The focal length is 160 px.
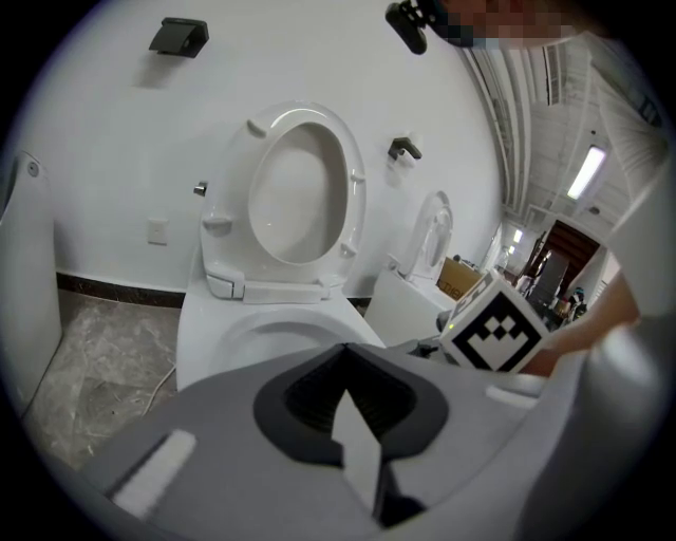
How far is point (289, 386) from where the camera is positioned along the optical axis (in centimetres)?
5.5

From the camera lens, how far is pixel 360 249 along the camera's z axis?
0.952 meters

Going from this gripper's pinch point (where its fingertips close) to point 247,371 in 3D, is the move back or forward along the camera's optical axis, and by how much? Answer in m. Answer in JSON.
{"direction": "back", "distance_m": 0.046}

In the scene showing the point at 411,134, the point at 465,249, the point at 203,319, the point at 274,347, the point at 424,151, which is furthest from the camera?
the point at 465,249

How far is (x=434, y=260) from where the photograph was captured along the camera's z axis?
92.9 cm

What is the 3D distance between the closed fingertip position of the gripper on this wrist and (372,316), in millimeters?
890

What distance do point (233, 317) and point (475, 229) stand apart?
112.21 inches

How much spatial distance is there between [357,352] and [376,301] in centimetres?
87.4

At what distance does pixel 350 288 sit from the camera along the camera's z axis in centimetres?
107.4

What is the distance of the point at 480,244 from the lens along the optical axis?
239.5 centimetres

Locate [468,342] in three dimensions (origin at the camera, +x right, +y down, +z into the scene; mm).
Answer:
(90, 51, 88)

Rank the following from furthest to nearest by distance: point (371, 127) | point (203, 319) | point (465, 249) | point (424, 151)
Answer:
1. point (465, 249)
2. point (424, 151)
3. point (371, 127)
4. point (203, 319)

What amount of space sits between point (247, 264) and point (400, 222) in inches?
39.07

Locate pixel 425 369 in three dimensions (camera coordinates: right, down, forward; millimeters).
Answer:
(42, 49, 65)

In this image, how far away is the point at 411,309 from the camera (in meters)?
0.743

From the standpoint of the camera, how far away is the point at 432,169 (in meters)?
0.936

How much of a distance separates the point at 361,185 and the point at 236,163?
0.971 ft

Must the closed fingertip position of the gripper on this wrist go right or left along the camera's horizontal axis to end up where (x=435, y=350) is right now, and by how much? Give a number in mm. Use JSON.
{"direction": "right", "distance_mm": 99}

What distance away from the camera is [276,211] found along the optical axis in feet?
1.080

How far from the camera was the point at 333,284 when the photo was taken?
396 millimetres

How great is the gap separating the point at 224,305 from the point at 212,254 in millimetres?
95

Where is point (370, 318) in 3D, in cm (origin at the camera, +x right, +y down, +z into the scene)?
(18.8, 30.5, 95.8)

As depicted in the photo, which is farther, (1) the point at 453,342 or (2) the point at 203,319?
(2) the point at 203,319

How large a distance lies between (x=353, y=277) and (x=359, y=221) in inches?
25.75

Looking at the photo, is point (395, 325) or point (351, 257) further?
point (395, 325)

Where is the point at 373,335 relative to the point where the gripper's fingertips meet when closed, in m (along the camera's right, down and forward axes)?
(0.069, 0.098, 0.237)

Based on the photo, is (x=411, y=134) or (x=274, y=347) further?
(x=411, y=134)
